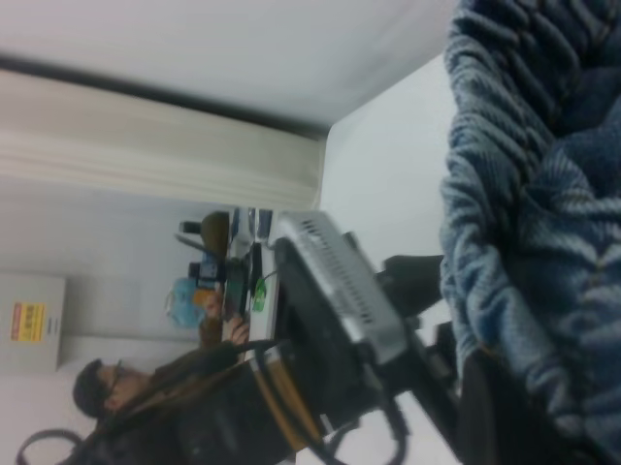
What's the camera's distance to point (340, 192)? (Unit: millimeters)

Around 879 mm

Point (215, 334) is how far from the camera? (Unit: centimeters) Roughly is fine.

Around 246 cm

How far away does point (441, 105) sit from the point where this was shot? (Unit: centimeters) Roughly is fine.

Around 61 cm

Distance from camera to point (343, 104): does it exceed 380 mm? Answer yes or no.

Yes

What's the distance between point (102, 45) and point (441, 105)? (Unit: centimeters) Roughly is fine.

Around 47 cm

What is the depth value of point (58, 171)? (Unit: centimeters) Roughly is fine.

Around 87 cm

